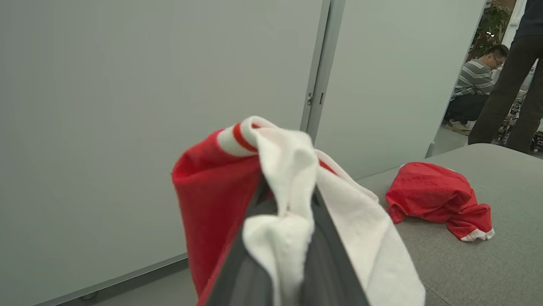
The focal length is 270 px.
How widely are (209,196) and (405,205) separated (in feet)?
1.514

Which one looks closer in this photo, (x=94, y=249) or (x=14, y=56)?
(x=14, y=56)

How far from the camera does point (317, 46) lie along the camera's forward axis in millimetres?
706

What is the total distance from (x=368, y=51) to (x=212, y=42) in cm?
52.2

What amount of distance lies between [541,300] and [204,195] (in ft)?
1.657

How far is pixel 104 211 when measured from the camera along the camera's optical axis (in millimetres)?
545

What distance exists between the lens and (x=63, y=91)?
0.424 meters

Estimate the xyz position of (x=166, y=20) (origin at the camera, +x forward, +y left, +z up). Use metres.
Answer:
(0.468, 0.183, 0.233)

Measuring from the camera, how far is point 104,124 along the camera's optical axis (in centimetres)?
48.1

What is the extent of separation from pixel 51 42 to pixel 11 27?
0.048 meters

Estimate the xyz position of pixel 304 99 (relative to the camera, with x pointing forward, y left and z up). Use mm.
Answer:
(754, -94, 150)

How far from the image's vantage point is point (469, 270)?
1.290 ft

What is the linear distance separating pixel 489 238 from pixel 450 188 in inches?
4.79

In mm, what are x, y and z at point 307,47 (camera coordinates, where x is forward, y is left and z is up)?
(683, -94, 272)

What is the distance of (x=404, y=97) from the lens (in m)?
1.074

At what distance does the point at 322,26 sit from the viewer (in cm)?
68.7

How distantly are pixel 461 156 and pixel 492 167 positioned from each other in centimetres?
9.7

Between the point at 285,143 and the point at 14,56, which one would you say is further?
the point at 14,56

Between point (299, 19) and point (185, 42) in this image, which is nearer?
point (185, 42)

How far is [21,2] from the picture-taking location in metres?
0.351

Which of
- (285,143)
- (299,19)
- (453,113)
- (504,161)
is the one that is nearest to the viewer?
(285,143)

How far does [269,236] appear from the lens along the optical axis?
0.226 ft

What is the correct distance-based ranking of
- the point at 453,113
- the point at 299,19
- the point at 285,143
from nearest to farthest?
the point at 285,143 → the point at 299,19 → the point at 453,113
